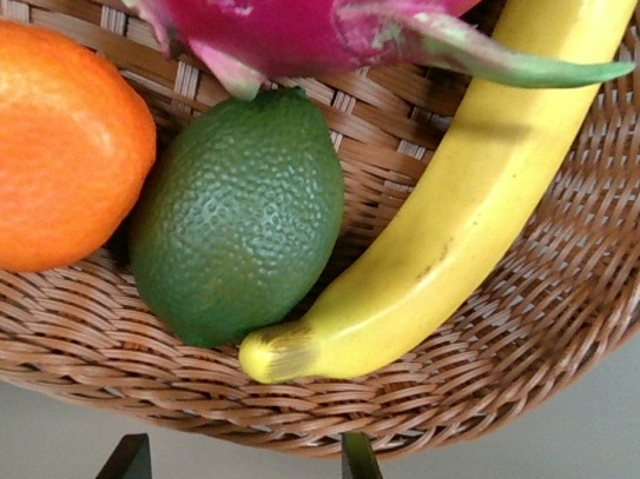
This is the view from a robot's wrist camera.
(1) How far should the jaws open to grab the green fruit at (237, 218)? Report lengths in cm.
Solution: The real-world width of the green fruit at (237, 218) is close to 8.1 centimeters.
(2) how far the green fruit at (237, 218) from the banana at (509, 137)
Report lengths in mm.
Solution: The 3D distance between the green fruit at (237, 218) and the banana at (509, 137) comes to 100 millimeters.
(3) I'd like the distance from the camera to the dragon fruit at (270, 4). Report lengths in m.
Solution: The estimated depth of the dragon fruit at (270, 4) from the camera is 0.118 meters.
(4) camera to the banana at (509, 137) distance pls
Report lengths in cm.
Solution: The depth of the banana at (509, 137) is 18.3 centimeters.
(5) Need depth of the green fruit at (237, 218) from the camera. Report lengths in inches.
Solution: Measured from the camera, the green fruit at (237, 218) is 6.2 inches away.
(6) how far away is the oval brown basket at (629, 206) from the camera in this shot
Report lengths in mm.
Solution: The oval brown basket at (629, 206) appears at a camera distance of 204 millimeters.
